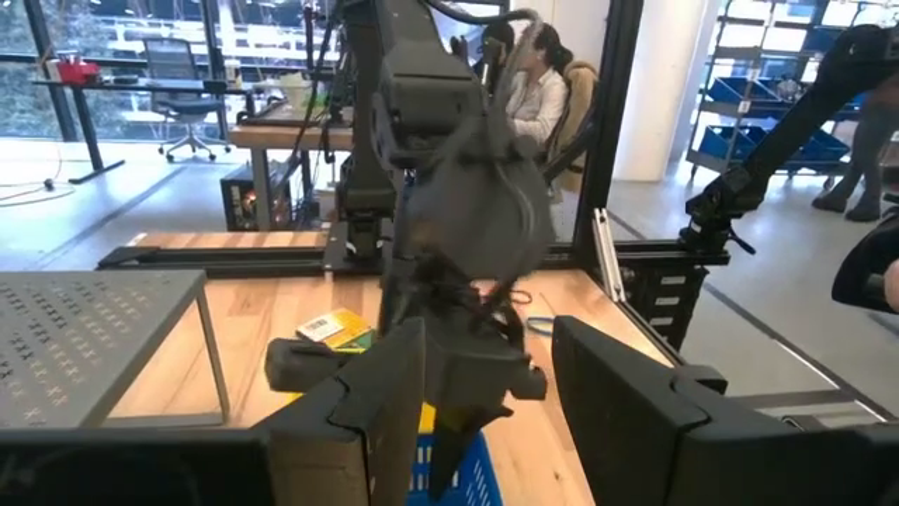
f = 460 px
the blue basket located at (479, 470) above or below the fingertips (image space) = Below.
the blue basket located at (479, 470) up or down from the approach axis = Down.
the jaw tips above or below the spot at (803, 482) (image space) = Above.
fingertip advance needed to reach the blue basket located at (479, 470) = 0.16 m.
